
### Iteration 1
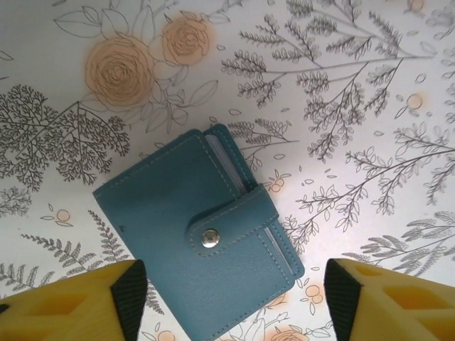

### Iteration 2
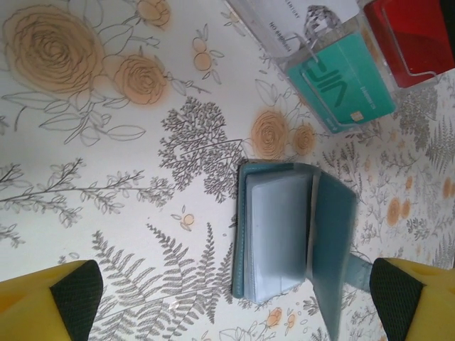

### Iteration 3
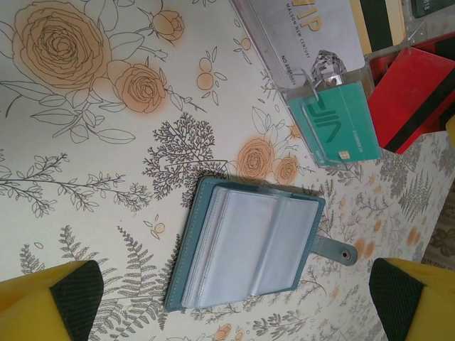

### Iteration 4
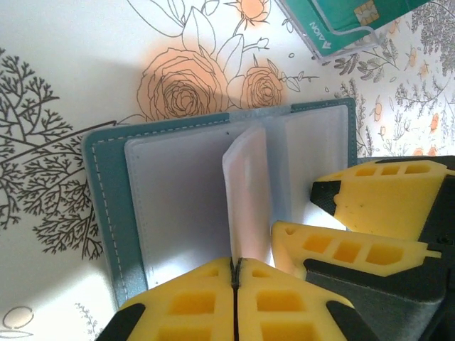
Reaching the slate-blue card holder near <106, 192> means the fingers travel 41 mm to the left, 28 mm up and 6 mm forward.
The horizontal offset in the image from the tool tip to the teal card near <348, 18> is 55 mm to the right.
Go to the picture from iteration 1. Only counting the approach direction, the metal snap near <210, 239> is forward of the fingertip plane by 44 mm.
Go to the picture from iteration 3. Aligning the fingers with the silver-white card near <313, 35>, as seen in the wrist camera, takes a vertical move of 73 mm up.
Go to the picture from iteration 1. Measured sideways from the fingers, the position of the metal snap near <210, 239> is 12 mm to the left.
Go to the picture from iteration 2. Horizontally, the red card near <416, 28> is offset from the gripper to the right.
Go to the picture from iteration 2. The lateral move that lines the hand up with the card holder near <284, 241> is 41 mm to the right.
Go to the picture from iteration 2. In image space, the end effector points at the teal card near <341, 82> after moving up.
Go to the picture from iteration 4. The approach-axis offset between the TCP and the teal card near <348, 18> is 81 mm.
